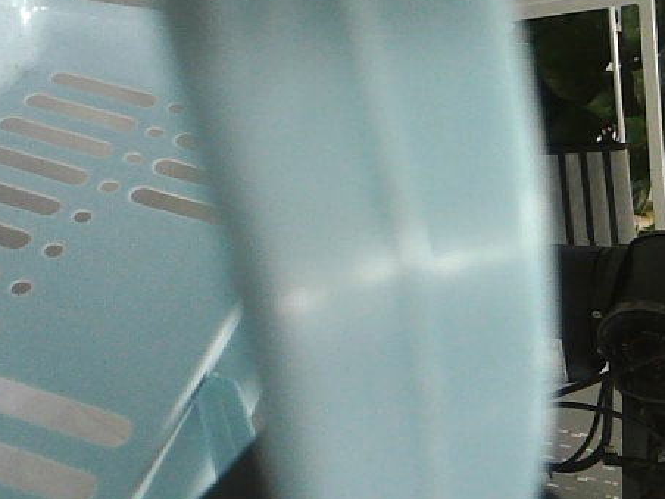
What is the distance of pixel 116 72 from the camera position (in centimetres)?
32.3

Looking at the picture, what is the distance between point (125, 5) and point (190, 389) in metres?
0.179

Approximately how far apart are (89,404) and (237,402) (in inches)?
1.76

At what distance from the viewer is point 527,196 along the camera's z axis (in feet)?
0.196

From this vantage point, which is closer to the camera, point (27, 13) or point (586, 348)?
point (27, 13)

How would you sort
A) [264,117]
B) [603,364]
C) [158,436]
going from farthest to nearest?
1. [603,364]
2. [158,436]
3. [264,117]

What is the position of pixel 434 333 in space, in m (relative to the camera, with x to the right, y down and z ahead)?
(0.008, 0.007, 0.060)

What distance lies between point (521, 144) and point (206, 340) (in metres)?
0.196

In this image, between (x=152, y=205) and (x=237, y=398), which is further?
(x=152, y=205)

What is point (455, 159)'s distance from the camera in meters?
0.060

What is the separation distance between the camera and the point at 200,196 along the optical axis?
295mm

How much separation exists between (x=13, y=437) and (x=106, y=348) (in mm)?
39

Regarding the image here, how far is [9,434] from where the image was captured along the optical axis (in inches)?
8.58

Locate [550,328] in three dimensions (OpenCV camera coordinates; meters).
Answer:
(0.143, 0.052, 0.470)

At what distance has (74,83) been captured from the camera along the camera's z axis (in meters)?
0.322

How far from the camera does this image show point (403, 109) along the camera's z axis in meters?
0.060

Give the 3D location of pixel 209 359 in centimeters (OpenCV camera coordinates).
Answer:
(-3.9, 3.5, 23.6)

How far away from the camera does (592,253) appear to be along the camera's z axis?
0.460 meters

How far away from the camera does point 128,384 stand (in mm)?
233

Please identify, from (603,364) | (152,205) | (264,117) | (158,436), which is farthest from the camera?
(603,364)

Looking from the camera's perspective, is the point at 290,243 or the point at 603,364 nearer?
the point at 290,243

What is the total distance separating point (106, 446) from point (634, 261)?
34.8 cm
